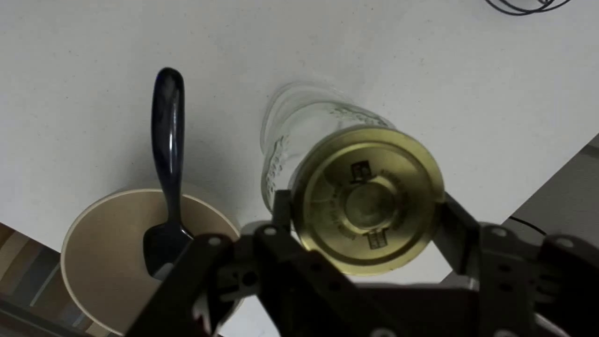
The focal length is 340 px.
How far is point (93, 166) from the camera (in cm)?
31.4
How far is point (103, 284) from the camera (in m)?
0.30
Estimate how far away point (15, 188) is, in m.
0.31
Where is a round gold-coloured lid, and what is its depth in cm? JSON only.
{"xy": [368, 193], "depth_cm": 14.7}
